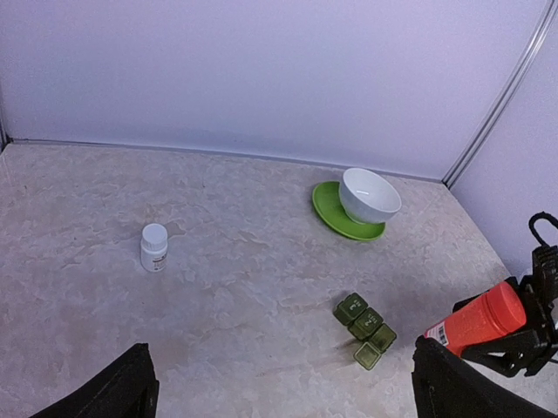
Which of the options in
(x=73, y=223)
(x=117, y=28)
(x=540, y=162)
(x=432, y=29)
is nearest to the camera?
(x=73, y=223)

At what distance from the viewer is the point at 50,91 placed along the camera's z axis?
16.24 inches

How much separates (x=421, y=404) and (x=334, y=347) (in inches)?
11.72

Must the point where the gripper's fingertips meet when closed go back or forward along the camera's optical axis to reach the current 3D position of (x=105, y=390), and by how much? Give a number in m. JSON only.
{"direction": "back", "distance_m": 0.031}

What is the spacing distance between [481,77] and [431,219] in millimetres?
413

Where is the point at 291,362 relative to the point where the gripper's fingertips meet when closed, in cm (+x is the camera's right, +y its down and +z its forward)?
(1.2, 12.7, 23.3)

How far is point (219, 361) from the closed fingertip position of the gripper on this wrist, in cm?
24.7

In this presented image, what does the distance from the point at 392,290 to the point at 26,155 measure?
0.67m

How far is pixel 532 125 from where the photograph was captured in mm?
628

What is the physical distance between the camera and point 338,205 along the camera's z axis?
1.868 ft

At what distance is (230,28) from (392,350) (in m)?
0.56

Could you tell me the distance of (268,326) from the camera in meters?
0.35

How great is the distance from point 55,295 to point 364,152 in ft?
2.28

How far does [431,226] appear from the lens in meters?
0.65

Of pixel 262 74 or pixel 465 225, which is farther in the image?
pixel 465 225

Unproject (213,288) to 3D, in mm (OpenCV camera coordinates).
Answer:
(-83, 98, 369)

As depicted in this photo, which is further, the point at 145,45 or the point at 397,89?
the point at 397,89

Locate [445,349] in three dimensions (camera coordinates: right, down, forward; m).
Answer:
(0.050, 0.043, 0.078)

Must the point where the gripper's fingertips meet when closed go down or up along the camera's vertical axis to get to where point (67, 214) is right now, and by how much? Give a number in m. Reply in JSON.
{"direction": "up", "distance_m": 0.043}

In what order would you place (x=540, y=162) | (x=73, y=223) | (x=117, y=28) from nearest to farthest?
1. (x=73, y=223)
2. (x=117, y=28)
3. (x=540, y=162)

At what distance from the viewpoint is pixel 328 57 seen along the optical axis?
53.0 centimetres

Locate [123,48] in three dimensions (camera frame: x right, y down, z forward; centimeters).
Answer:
(-25.8, -26.5, 41.3)

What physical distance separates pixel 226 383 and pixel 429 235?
520mm

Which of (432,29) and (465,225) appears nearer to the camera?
(432,29)

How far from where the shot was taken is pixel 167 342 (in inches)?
11.74

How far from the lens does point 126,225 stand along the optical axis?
0.39m

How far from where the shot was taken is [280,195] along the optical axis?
1.790 feet
